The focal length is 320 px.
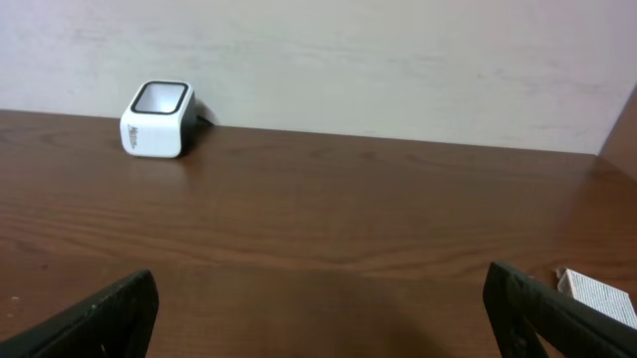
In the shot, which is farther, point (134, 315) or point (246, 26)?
point (246, 26)

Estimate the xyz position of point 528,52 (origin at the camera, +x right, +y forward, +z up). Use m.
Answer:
(0.352, 0.531, 0.209)

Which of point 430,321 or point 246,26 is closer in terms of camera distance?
point 430,321

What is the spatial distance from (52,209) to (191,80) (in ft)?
0.989

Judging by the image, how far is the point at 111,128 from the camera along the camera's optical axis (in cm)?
56.2

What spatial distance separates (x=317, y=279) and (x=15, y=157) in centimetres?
47.3

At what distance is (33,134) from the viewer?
52.3cm

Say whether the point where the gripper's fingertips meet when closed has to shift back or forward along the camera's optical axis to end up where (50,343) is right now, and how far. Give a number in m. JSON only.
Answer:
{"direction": "back", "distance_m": 0.034}

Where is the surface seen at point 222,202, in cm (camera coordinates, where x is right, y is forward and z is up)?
(-11.7, 40.5, -3.1)

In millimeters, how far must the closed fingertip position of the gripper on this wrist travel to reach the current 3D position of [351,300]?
215

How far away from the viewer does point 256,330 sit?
0.856ft

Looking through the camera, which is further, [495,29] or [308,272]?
[495,29]

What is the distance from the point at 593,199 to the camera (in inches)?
18.68

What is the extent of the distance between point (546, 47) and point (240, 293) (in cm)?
59.8

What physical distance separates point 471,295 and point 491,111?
0.398 metres

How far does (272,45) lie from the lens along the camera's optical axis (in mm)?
538

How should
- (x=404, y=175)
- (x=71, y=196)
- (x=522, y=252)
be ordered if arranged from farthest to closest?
(x=404, y=175) > (x=71, y=196) > (x=522, y=252)

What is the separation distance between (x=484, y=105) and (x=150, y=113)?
55.2 centimetres

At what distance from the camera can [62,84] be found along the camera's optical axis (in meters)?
0.591

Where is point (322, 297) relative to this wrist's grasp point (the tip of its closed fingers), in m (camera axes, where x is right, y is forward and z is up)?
(0.007, 0.198, -0.074)

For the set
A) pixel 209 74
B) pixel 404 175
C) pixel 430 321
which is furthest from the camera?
pixel 209 74

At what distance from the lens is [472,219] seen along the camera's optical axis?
0.410 m

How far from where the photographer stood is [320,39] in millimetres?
532

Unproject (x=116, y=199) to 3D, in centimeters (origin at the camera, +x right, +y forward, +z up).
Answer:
(-24.5, 39.5, -2.7)

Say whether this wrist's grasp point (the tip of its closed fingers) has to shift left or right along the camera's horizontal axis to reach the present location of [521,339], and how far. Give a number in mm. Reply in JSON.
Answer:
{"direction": "right", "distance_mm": 53}

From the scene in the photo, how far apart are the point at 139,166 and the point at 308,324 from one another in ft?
1.123

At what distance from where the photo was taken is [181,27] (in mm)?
525
